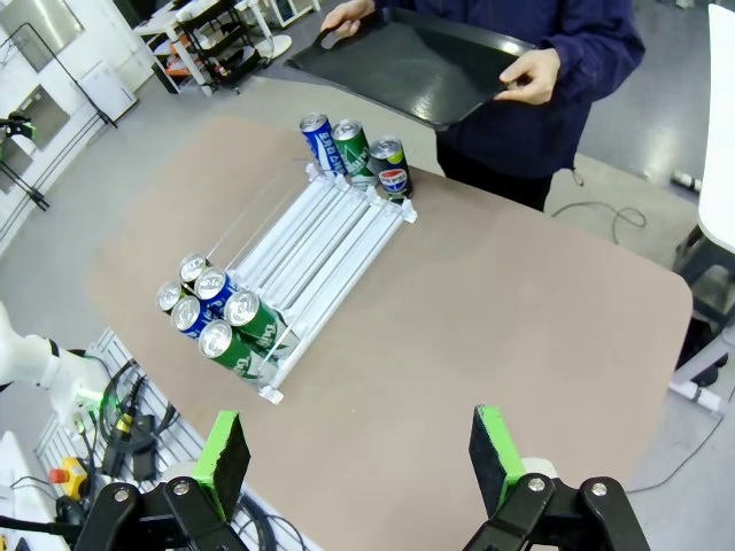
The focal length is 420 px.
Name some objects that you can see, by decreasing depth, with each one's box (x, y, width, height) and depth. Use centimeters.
1. black metal cart: [180, 0, 85, 94]; 249.2 cm
2. white can rack: [208, 161, 209, 243]; 72.0 cm
3. red emergency stop button: [49, 468, 20, 15]; 69.6 cm
4. blue soda can: [300, 112, 47, 62]; 67.5 cm
5. green soda can: [332, 119, 46, 72]; 64.1 cm
6. blue soda can: [194, 266, 45, 51]; 55.0 cm
7. blue soda can: [171, 296, 44, 44]; 53.9 cm
8. green soda can: [223, 290, 77, 67]; 51.6 cm
9. green soda can: [199, 319, 78, 61]; 50.4 cm

